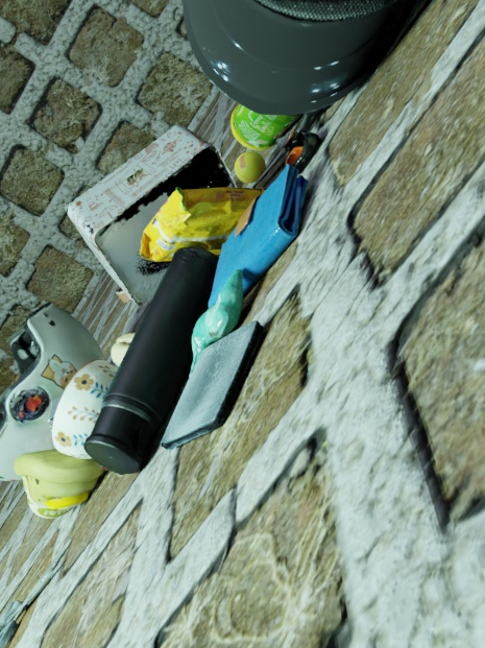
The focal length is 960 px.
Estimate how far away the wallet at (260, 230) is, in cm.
93.0
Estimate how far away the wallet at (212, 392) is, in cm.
80.6
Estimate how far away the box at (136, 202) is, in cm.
115.7
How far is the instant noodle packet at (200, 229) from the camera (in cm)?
103.4
